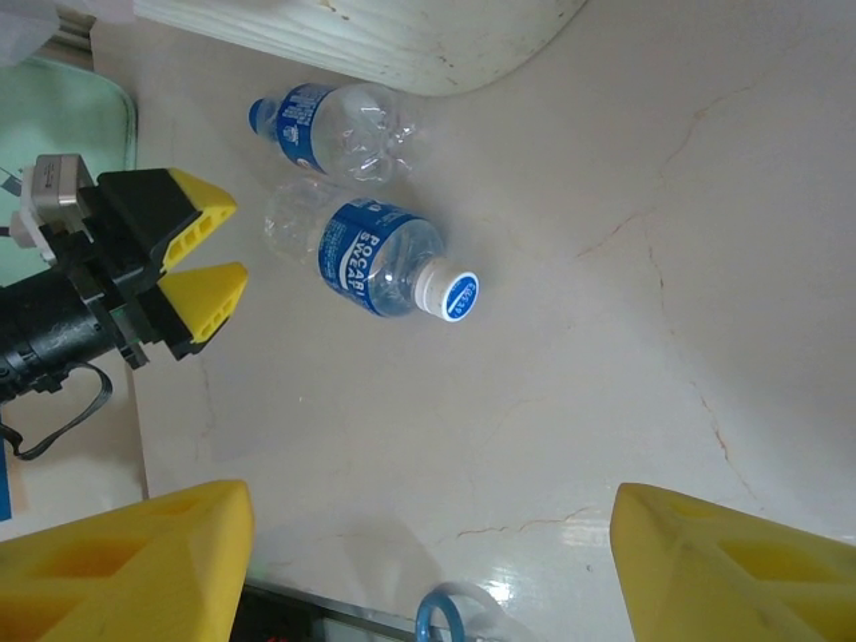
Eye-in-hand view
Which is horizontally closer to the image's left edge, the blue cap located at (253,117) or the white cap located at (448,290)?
the blue cap
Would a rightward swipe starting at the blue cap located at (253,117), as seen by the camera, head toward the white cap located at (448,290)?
yes
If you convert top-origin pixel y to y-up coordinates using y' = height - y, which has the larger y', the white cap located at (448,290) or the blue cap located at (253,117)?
the blue cap
